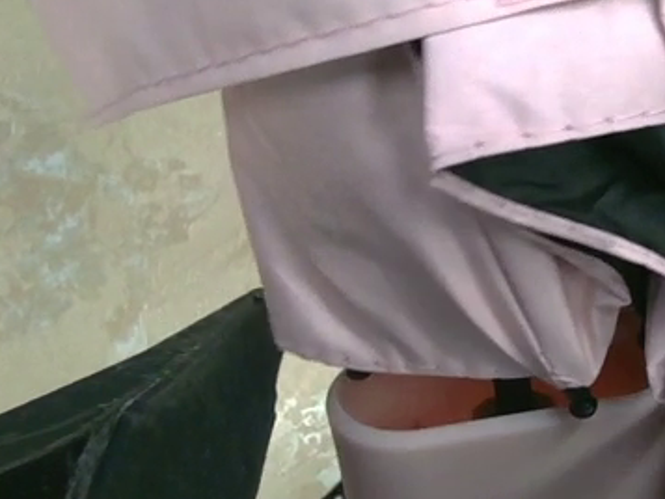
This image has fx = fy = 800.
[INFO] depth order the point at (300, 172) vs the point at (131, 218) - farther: point at (131, 218)
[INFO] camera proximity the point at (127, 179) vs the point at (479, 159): point at (479, 159)
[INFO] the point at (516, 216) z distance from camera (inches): 3.1
